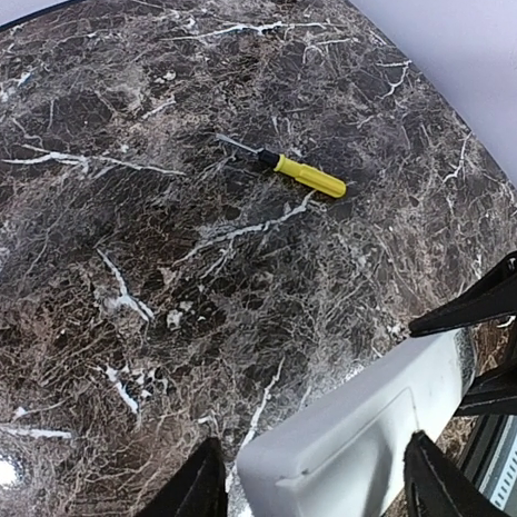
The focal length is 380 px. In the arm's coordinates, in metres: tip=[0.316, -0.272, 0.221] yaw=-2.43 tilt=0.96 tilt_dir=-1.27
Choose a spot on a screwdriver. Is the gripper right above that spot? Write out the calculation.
Screwdriver: at (308, 176)
Where the gripper would land: (316, 454)
Gap right in the image ≈ 0.101 m (measured parallel to the ground, though from here the point appears left of the landing spot)
Gap up in the image ≈ 0.240 m
Image right, in the arm's axes = (cos(yaw), sin(yaw)) = (cos(-2.43), sin(-2.43)) = (-0.757, -0.653)
Image up, in the arm's axes = (-sin(yaw), cos(yaw)) = (0.653, -0.757)
Move = gap right × image right + gap up × image up = 0.101 × (-0.757, -0.653) + 0.240 × (0.653, -0.757) = (0.080, -0.248) m
New position = tip + move = (0.316, -0.272) + (0.080, -0.248) = (0.396, -0.520) m
Distance to move = √(0.080² + (-0.248)²) = 0.261 m
Lined up (within 0.02 m)? 0.261 ≥ 0.02, so no
